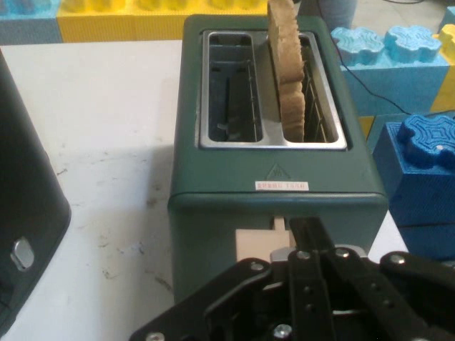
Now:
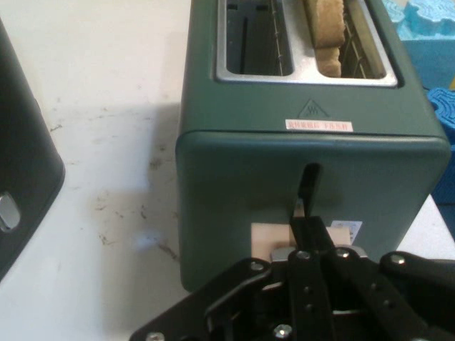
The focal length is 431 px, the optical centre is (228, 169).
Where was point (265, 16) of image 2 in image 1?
[244, 77]
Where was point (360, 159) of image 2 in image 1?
[316, 212]
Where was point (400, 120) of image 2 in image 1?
[347, 179]
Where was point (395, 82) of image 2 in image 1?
[345, 145]
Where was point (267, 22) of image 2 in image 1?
[246, 82]
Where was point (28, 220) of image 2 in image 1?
[40, 259]
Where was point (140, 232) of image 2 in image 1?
[139, 266]
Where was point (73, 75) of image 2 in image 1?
[76, 121]
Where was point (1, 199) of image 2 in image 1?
[19, 243]
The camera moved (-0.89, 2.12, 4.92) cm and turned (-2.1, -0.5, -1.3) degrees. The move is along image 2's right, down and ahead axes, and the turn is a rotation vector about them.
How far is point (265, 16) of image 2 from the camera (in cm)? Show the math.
Match in image 1: (244, 77)
Lens distortion: small
With the camera's turn undone = (244, 77) rotated by (2.1, 0.5, 1.3) degrees = (250, 61)
Parallax in y = 61 - 16 = 45 px
Pixels from centre = 61 - 169 = -108 px
Depth = (focal length * move down - pixels from centre * move ahead) / parallax = (431 * 2.12 - (-108) * 4.92) / 45 = (913.72 - (-531.36)) / 45 = 1445.08 / 45 = 32.1 cm
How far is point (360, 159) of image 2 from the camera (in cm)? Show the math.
Match in image 1: (316, 212)
Lens distortion: small
With the camera's turn undone = (316, 212) rotated by (2.1, 0.5, 1.3) degrees = (319, 198)
Parallax in x = 319 - 360 = -41 px
Pixels from centre = 319 - 228 = 91 px
Depth = (focal length * move right - pixels from centre * move ahead) / parallax = (431 * (-0.89) - 91 * 4.92) / (-41) = (-383.59 - 447.72) / (-41) = -831.31 / (-41) = 20.3 cm
